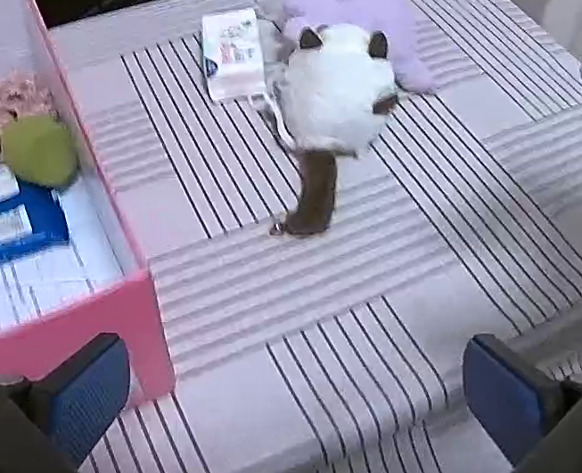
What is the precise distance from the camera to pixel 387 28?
0.47 metres

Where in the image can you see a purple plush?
(374, 19)

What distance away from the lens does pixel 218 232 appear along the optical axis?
395 mm

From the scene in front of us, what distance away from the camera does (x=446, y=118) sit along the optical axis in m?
0.46

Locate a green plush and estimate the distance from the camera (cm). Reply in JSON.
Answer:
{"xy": [38, 150], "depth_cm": 37.3}

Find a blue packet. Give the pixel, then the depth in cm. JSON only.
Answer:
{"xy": [5, 242], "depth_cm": 36.1}

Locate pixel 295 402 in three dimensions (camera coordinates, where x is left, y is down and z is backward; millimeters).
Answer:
(-2, 84, -330)

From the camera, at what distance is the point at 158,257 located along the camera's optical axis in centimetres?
38.1

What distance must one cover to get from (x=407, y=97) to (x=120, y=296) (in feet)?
0.99

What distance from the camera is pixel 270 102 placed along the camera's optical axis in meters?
0.47

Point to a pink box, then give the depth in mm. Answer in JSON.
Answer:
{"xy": [139, 304], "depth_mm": 254}

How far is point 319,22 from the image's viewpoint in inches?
18.07

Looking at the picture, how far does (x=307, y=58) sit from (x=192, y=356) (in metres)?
0.19

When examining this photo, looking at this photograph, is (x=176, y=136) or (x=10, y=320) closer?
(x=10, y=320)

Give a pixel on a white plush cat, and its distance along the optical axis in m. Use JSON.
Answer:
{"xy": [334, 90], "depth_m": 0.395}

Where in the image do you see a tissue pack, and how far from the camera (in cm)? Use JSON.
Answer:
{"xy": [233, 54], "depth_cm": 46.3}

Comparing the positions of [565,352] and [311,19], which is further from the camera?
[311,19]

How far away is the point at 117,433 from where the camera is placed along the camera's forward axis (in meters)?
0.32

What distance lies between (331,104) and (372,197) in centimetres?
6.3

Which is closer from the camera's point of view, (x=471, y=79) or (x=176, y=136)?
(x=176, y=136)

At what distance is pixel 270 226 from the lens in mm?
398

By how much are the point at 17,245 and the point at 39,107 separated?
4.25 inches

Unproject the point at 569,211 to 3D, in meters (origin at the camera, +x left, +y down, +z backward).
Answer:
(-0.182, -0.014, -0.409)
